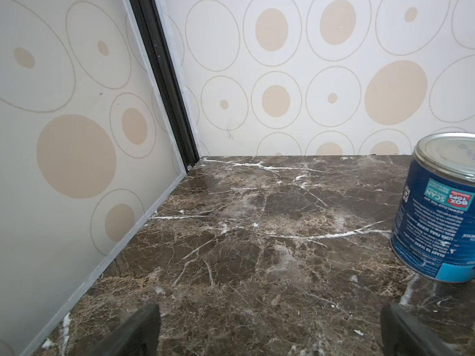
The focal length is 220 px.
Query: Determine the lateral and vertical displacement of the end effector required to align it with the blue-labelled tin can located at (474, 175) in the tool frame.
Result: 151 millimetres right and 24 millimetres up
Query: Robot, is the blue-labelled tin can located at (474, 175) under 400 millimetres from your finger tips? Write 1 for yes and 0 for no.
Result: 1
